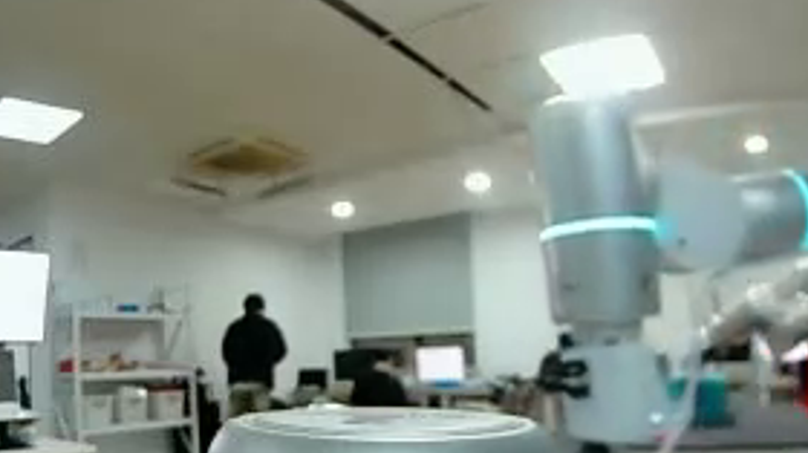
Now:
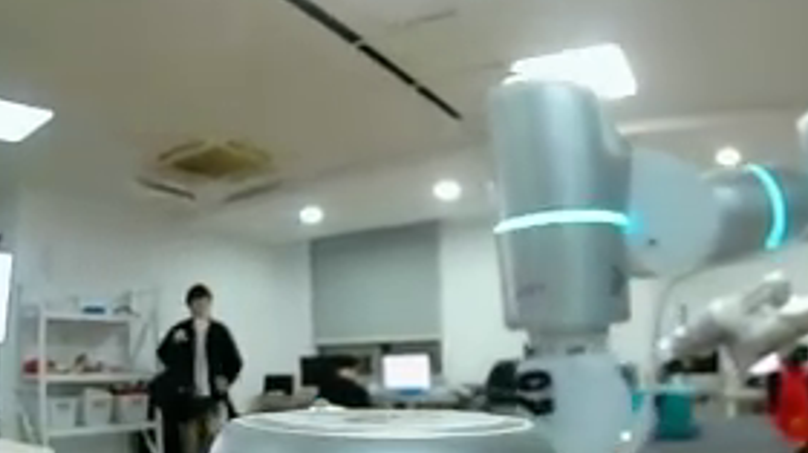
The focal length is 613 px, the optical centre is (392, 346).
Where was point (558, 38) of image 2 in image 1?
[586, 30]
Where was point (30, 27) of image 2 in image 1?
[58, 30]
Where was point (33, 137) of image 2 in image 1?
[63, 138]
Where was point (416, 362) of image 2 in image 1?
[450, 354]
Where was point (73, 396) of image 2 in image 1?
[108, 394]
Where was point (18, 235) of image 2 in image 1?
[50, 235]
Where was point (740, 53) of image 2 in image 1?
[765, 41]
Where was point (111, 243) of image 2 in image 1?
[143, 242]
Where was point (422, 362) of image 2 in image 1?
[456, 354]
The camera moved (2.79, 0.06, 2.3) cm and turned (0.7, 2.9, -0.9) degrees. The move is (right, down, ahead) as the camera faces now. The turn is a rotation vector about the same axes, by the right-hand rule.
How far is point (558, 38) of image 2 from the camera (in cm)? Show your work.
In image 1: (586, 30)
Lens distortion: too large to triangulate
Estimated depth ≈ 275.7 cm
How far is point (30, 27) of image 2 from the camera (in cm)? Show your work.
In image 1: (58, 30)
Lens distortion: too large to triangulate
Estimated depth ≈ 227.0 cm
